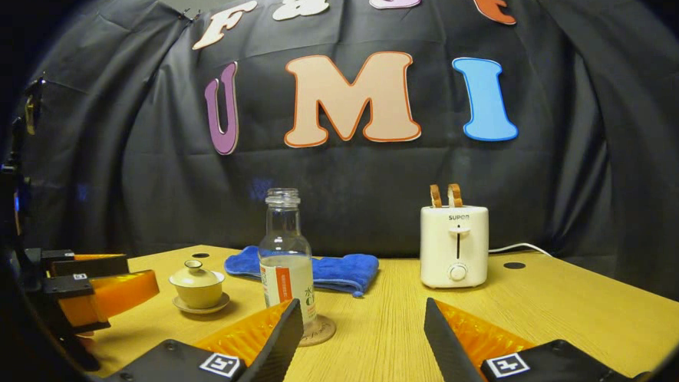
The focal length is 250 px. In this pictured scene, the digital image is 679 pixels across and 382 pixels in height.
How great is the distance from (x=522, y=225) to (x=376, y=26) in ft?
2.608

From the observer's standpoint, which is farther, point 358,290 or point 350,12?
point 350,12

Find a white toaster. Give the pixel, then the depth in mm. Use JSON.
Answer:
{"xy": [453, 248], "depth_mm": 376}

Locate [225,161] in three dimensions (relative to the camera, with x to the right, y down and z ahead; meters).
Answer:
(-0.369, -0.109, 0.730)

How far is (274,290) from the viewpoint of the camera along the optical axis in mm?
250

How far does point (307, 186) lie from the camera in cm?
66.5

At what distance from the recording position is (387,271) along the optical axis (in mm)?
534

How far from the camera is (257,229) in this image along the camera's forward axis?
2.384 feet

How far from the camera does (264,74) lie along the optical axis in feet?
2.211

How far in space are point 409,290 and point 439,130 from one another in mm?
439

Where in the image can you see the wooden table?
(567,307)

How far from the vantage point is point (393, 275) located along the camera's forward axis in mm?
503

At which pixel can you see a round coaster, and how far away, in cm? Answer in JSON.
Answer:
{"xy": [321, 330], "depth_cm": 27.2}

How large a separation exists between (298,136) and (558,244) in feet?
2.765

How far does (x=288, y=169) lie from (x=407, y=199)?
13.29 inches

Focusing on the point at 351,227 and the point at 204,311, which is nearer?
the point at 204,311

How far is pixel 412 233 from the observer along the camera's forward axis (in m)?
0.612

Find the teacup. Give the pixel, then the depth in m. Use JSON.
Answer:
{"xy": [198, 286], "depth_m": 0.281}

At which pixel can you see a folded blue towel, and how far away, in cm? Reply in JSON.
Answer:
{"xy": [325, 271], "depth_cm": 44.9}

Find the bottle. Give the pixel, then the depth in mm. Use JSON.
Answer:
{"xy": [286, 260], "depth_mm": 254}

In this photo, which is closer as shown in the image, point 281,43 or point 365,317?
point 365,317

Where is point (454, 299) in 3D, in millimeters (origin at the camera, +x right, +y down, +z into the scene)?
(186, 205, 336)

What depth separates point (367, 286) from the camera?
42.2 centimetres
